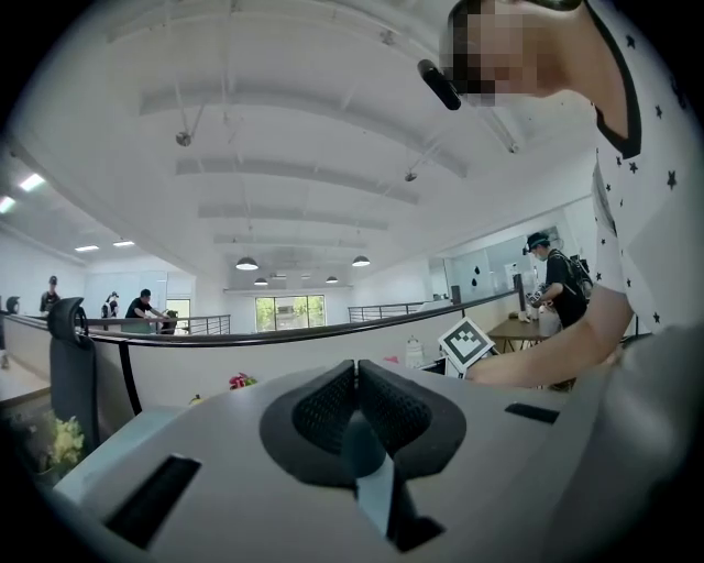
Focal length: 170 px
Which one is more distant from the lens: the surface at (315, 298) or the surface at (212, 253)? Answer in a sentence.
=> Comparing the surface at (315, 298) with the surface at (212, 253), the object at greater depth is the surface at (315, 298).
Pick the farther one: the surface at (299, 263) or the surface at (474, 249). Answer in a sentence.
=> In terms of distance to the camera, between the surface at (299, 263) and the surface at (474, 249) the larger belongs to the surface at (299, 263).
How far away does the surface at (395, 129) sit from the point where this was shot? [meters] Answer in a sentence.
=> The z-distance from the camera to the surface at (395, 129) is 2.03 meters.
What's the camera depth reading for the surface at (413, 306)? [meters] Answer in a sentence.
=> From the viewpoint of this photo, the surface at (413, 306) is 4.67 meters away.
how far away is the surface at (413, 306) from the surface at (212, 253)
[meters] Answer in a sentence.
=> The 3D distance between the surface at (212, 253) and the surface at (413, 306) comes to 6.34 meters.
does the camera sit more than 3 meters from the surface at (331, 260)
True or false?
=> True
